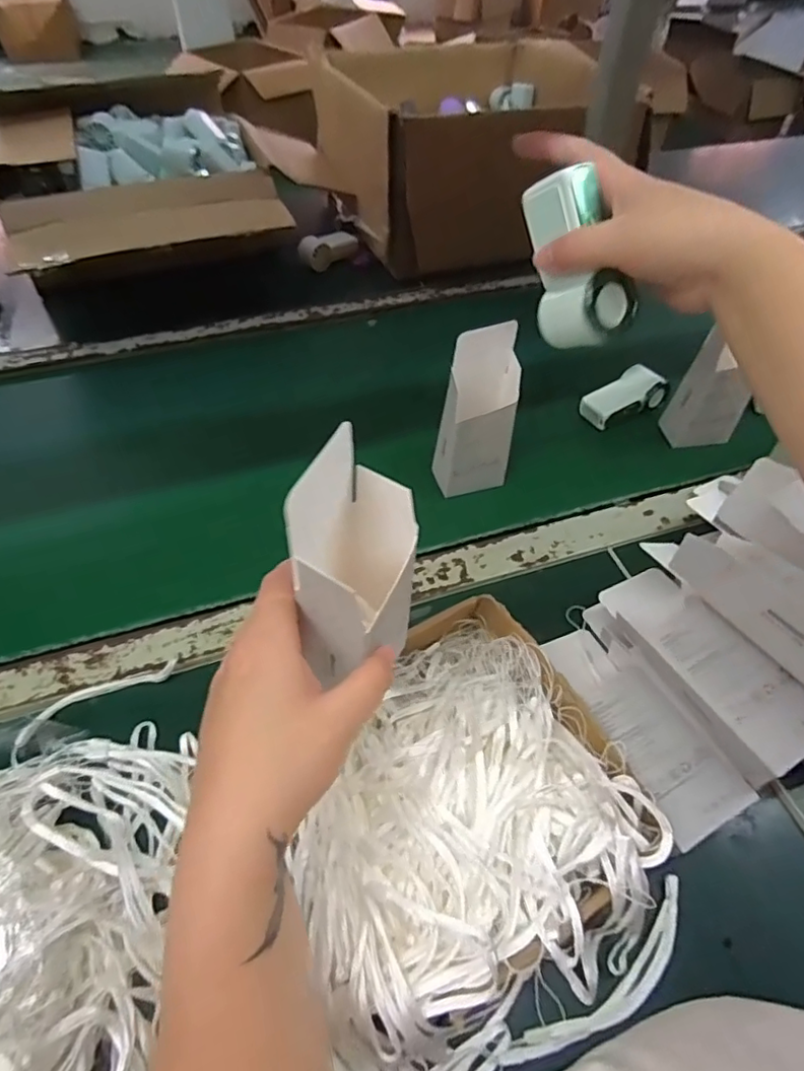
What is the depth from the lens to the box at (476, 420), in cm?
53.0
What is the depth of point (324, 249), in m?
0.84
